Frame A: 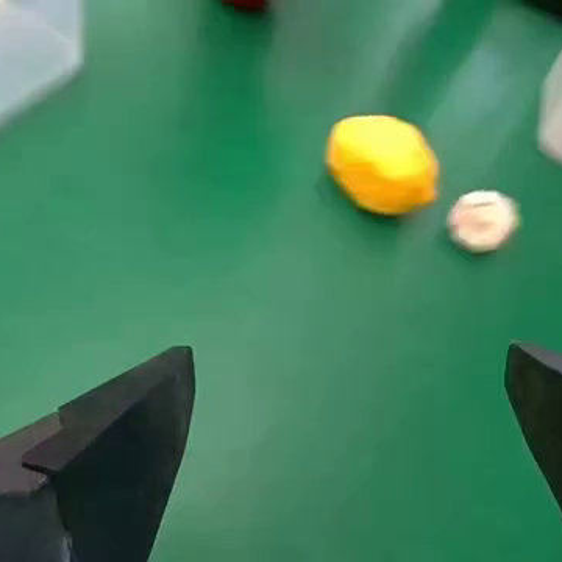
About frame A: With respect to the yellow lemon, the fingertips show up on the left side of the frame.
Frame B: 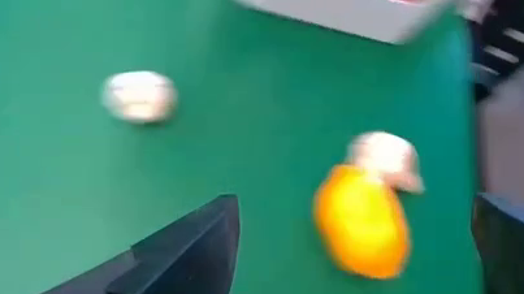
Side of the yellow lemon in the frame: right.
